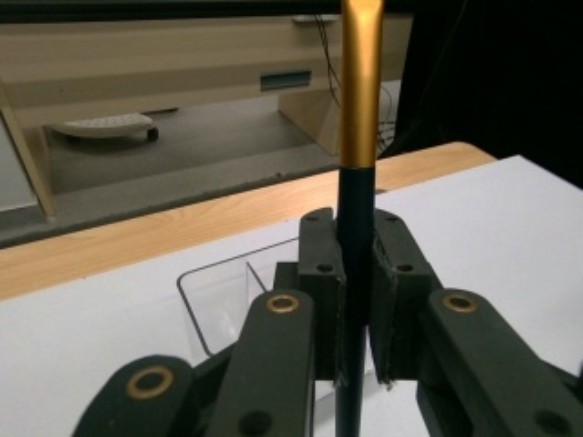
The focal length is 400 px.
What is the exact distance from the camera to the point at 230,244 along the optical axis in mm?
397

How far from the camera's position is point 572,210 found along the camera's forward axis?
0.480 meters

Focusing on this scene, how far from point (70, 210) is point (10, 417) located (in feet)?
4.261

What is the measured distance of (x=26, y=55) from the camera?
43.35 inches

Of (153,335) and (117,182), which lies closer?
(153,335)

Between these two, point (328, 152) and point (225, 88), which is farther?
point (328, 152)

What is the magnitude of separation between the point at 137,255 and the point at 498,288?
355 mm

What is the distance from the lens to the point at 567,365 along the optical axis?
0.302 metres

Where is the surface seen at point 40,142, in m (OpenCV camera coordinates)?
(-0.958, -0.290, 1.547)

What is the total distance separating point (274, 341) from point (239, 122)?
205.5 cm

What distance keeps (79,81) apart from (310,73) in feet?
2.670

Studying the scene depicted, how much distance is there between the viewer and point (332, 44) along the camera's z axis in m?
1.528

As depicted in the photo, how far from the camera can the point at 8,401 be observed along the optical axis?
0.265 metres

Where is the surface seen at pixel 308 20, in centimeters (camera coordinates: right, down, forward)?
(6.4, -71.9, 143.1)

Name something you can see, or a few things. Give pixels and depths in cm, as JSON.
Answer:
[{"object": "pen", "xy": [359, 137], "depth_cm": 8.2}]

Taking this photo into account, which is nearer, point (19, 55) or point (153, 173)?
point (19, 55)

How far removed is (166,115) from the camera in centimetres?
203.8

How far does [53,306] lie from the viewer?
0.327 meters
